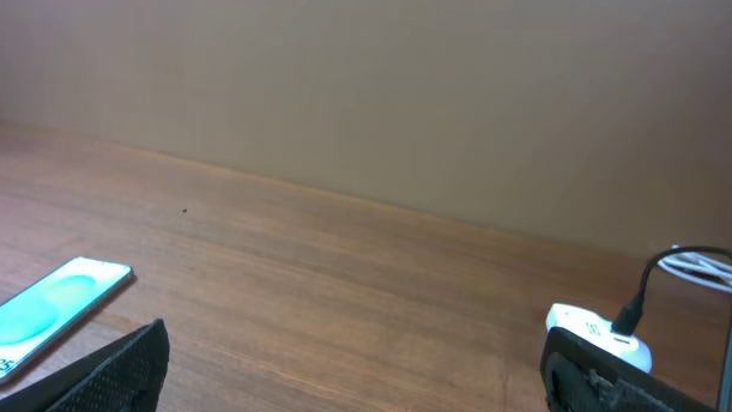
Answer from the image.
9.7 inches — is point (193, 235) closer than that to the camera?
Nope.
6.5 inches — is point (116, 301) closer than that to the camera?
Nope.
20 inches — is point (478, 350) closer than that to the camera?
Yep.
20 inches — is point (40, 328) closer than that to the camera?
Yep.
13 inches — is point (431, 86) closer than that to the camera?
Nope.
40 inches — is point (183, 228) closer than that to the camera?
Yep.
